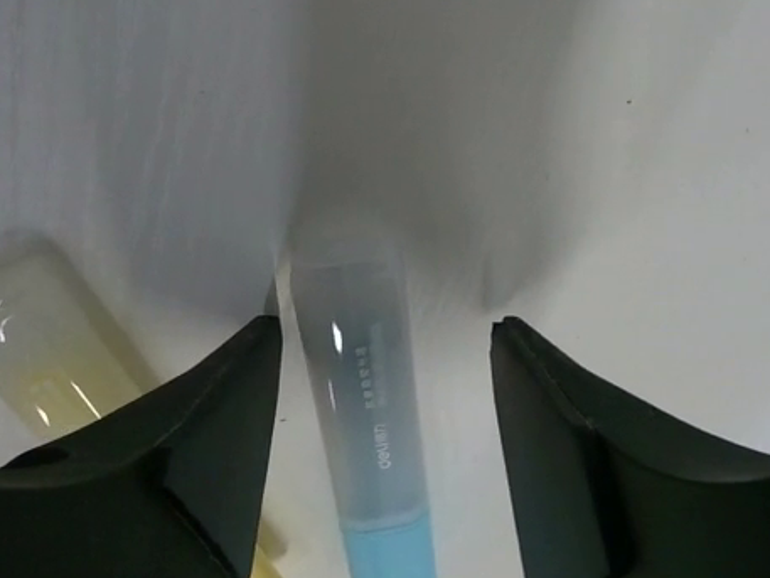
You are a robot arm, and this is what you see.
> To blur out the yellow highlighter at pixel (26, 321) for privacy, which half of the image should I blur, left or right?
Left
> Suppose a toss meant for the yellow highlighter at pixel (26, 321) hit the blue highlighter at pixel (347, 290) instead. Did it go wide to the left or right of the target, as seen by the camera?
Right
